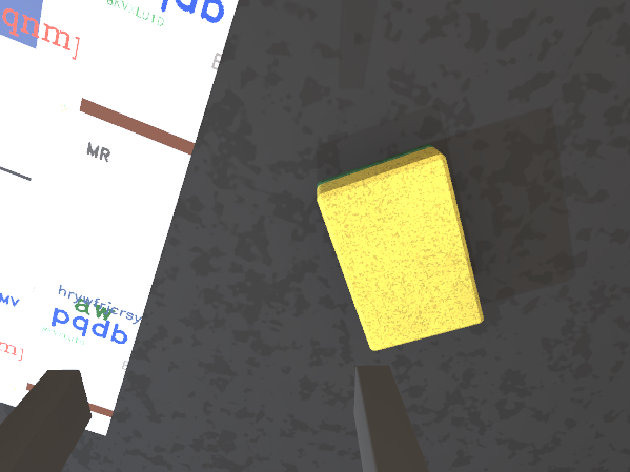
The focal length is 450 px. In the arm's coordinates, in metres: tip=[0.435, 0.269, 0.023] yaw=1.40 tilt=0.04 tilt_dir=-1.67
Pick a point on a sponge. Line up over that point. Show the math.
Sponge: pixel (402, 247)
Going straight down, the gripper lands at: (263, 242)
Gap right in the picture ~ 0.067 m
Gap up in the picture ~ 0.007 m
Picture right, in the arm's axes = (cos(yaw), sin(yaw)) = (cos(1.40), sin(1.40)) = (0.170, 0.985)
Picture up, in the arm's axes = (-sin(yaw), cos(yaw)) = (-0.985, 0.170)
Move = gap right * picture right + gap up * picture up = 0.067 * (0.170, 0.985) + 0.007 * (-0.985, 0.170) = (0.004, 0.067) m
Goal = tip + move = (0.435, 0.269) + (0.004, 0.067) = (0.439, 0.336) m
Length of the move = sqrt(0.004**2 + 0.067**2) = 0.067 m
Lined up already (within 0.02 m)? 0.067 >= 0.02, so no
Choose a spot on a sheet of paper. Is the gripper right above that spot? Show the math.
Sheet of paper: pixel (70, 180)
Going straight down, the gripper lands at: (263, 242)
Gap right in the picture ~ -0.096 m
Gap up in the picture ~ 0.033 m
Picture right, in the arm's axes = (cos(yaw), sin(yaw)) = (cos(1.40), sin(1.40)) = (0.170, 0.985)
Picture up, in the arm's axes = (-sin(yaw), cos(yaw)) = (-0.985, 0.170)
Move = gap right * picture right + gap up * picture up = -0.096 * (0.170, 0.985) + 0.033 * (-0.985, 0.170) = (-0.049, -0.089) m
Goal = tip + move = (0.435, 0.269) + (-0.049, -0.089) = (0.386, 0.180) m
Length of the move = sqrt((-0.049)**2 + (-0.089)**2) = 0.102 m
Lined up (within 0.02 m)? 0.102 >= 0.02, so no
